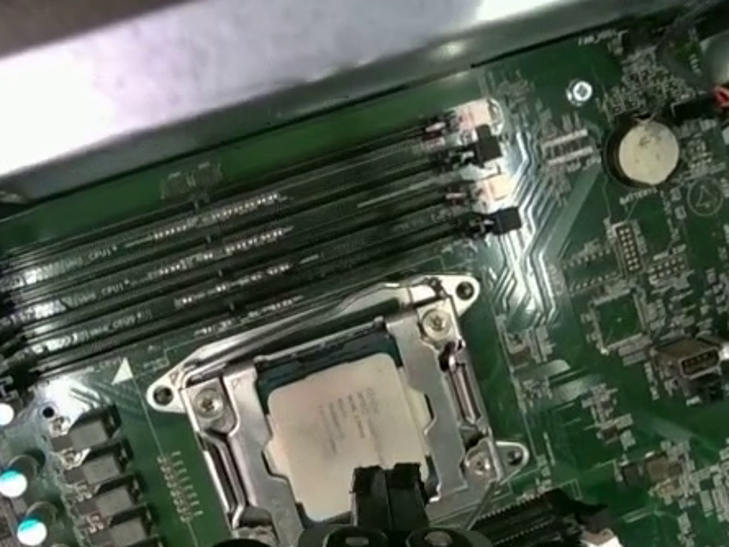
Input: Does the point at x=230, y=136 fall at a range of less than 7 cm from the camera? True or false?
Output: false
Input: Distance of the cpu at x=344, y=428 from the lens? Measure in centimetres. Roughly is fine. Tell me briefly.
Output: The depth of the cpu at x=344, y=428 is 19 cm.
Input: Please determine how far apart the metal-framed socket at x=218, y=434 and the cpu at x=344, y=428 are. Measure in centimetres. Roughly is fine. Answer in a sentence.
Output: As the crow flies, the metal-framed socket at x=218, y=434 to the cpu at x=344, y=428 is 4 cm.
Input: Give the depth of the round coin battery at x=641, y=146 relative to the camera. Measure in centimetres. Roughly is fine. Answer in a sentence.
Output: Looking through the camera, the round coin battery at x=641, y=146 is about 20 cm away.
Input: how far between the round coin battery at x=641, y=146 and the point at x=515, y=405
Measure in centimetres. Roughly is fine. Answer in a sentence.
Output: The straight-line distance between the round coin battery at x=641, y=146 and the point at x=515, y=405 is 9 cm.
